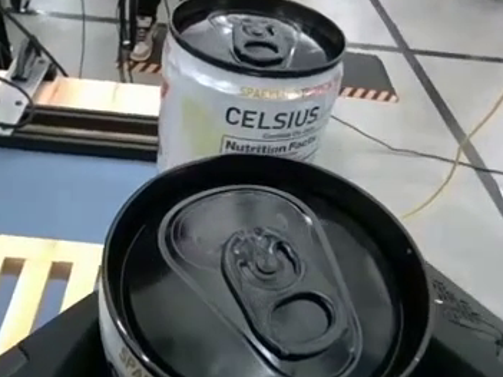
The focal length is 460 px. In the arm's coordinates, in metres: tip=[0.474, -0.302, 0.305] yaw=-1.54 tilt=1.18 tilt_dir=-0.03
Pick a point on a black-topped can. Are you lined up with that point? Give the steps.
Black-topped can: pixel (261, 296)
Going straight down, the gripper lands at: (246, 311)
Error right in the picture ≈ -0.003 m
Error up in the picture ≈ -0.014 m (as if seen from straight overhead; perspective puts the point's pixel above the landing spot)
Picture right, in the arm's axes = (cos(yaw), sin(yaw)) = (cos(-1.54), sin(-1.54)) = (0.031, -1.000)
Picture up, in the arm's axes = (-sin(yaw), cos(yaw)) = (1.000, 0.031)
Move = error right × picture right + error up × picture up = -0.003 × (0.031, -1.000) + (-0.014) × (1.000, 0.031) = (-0.014, 0.003) m
Target = tip + move = (0.474, -0.302) + (-0.014, 0.003) = (0.460, -0.299) m
Distance to move = √((-0.014)² + 0.003²) = 0.014 m
Lined up (within 0.02 m)? 0.014 < 0.02, so yes
